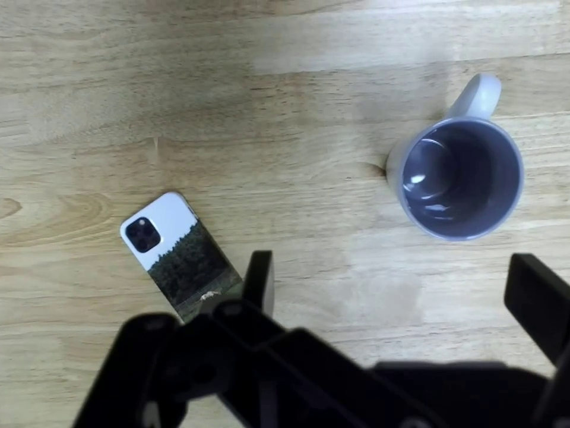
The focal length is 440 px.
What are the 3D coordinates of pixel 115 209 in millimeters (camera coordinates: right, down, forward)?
(-171, -4, 454)

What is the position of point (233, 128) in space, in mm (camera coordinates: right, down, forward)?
(-50, -83, 427)

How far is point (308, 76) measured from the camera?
0.41 meters

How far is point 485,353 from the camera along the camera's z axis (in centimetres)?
44.0

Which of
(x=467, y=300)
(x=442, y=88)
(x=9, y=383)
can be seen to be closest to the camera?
(x=442, y=88)

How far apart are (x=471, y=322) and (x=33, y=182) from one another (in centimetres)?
46.8

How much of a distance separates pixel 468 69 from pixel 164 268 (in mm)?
352

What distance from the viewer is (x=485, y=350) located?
1.442 feet

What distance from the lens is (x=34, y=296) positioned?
0.48m

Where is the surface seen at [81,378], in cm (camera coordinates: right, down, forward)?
(-22.4, 18.2, 49.3)

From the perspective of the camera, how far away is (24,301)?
0.48m

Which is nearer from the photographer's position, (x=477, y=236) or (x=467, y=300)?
(x=477, y=236)

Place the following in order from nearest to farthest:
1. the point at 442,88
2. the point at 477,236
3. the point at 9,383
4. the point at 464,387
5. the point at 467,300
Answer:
the point at 464,387
the point at 477,236
the point at 442,88
the point at 467,300
the point at 9,383

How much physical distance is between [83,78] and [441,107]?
1.129 ft

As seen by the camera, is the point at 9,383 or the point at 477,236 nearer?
the point at 477,236

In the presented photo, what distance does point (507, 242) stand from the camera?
41.7 centimetres

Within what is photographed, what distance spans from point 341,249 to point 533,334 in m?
0.30

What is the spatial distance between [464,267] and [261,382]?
14.86 inches

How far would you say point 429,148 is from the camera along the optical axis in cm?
40.3

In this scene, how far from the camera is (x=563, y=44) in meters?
0.38

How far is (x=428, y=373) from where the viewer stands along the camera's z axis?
0.09 metres

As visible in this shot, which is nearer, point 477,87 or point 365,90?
point 477,87

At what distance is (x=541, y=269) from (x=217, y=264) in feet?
1.13
